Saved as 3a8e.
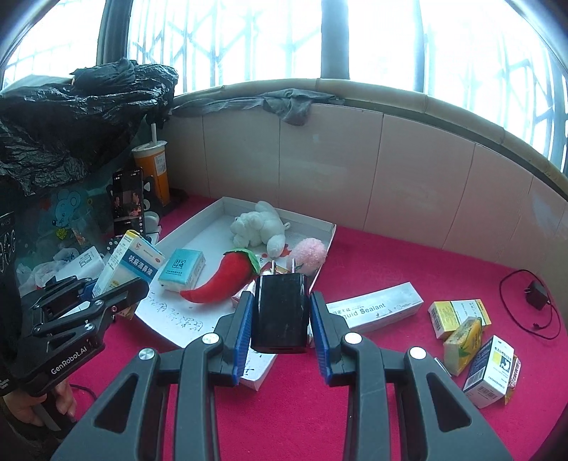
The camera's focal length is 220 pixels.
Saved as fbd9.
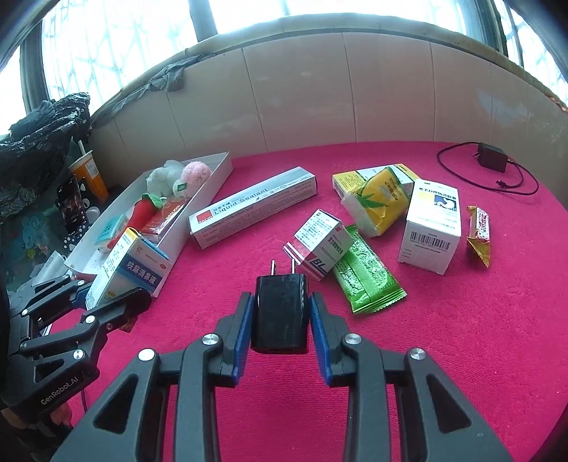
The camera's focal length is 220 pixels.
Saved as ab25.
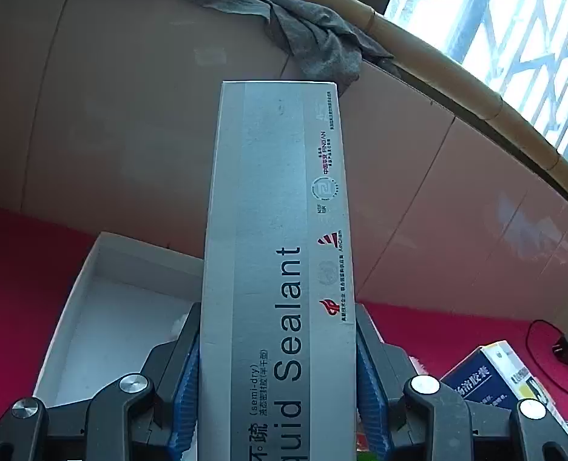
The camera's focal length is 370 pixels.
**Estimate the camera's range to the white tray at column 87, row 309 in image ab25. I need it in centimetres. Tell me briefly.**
I'd estimate 24.9 centimetres.

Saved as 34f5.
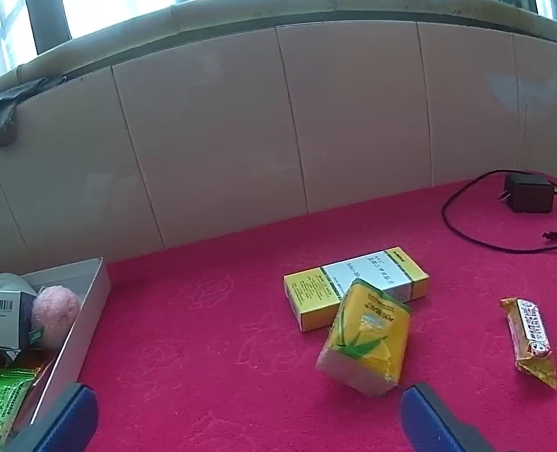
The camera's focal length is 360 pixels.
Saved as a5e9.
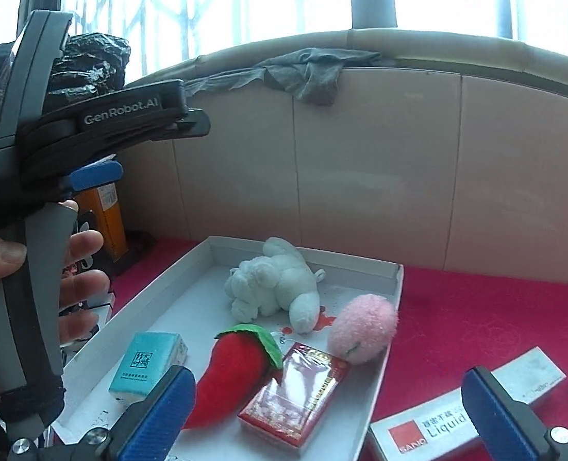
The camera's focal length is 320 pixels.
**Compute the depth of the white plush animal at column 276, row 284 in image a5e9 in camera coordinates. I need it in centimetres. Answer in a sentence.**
The camera is 31.0 centimetres from the white plush animal at column 276, row 284 in image a5e9.

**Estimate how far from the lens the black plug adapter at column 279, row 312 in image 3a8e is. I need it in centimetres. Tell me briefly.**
Around 10.8 centimetres.

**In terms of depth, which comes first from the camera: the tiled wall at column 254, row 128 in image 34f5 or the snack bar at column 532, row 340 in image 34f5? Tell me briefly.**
The snack bar.

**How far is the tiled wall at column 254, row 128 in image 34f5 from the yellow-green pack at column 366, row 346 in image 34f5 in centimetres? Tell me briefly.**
Straight line: 30.9 centimetres.

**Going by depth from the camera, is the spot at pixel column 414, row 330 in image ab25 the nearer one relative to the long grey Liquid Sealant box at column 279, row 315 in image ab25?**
No

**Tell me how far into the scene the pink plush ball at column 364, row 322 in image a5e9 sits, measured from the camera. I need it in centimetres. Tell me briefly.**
21.7 centimetres or so.

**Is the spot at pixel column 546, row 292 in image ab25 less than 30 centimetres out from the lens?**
No

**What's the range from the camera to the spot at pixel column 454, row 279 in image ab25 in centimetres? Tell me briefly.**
The depth is 50.4 centimetres.

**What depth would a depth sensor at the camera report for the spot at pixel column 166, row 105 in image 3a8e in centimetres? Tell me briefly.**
Its depth is about 42.0 centimetres.

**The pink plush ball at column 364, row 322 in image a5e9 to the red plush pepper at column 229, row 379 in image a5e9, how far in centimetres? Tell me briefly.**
I'd say 10.8 centimetres.

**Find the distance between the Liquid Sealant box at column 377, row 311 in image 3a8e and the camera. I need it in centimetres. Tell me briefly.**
Its depth is about 25.3 centimetres.

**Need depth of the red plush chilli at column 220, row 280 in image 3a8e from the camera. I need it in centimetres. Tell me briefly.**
28.3 centimetres from the camera.

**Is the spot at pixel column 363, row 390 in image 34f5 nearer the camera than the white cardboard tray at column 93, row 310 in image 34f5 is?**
Yes

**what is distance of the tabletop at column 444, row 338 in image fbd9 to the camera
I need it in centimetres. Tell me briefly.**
Estimated at 12.4 centimetres.

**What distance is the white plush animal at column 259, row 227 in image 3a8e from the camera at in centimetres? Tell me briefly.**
Somewhere near 36.8 centimetres.

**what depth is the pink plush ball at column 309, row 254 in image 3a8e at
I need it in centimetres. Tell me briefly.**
28.7 centimetres.

